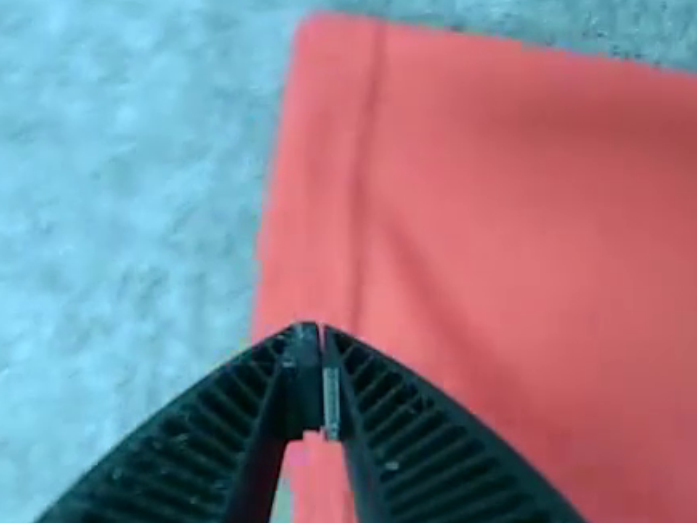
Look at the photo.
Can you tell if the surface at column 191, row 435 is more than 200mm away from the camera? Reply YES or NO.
NO

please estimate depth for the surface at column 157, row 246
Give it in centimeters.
The estimated depth of the surface at column 157, row 246 from the camera is 20.5cm.

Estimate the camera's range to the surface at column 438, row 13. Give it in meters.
The surface at column 438, row 13 appears at a camera distance of 0.187m.

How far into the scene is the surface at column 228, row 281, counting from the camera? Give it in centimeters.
From the viewpoint of this photo, the surface at column 228, row 281 is 20.8cm away.

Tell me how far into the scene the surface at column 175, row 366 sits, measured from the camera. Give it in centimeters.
The distance between the lens and the surface at column 175, row 366 is 21.6cm.

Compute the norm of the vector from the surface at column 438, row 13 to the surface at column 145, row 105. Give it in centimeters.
The straight-line distance between the surface at column 438, row 13 and the surface at column 145, row 105 is 8.1cm.

